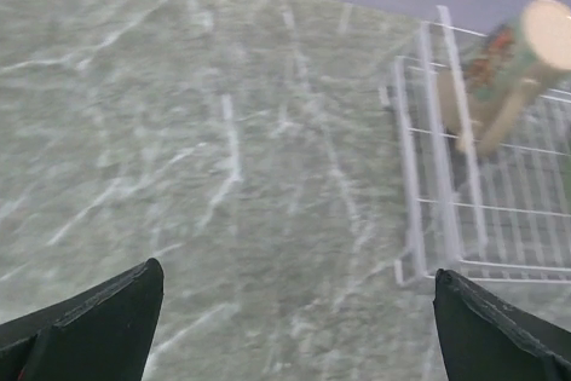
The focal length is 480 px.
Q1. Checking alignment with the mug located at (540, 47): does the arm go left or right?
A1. right

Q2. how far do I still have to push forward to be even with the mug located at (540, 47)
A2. 11.9 inches

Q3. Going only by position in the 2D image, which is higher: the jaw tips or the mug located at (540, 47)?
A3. the mug located at (540, 47)

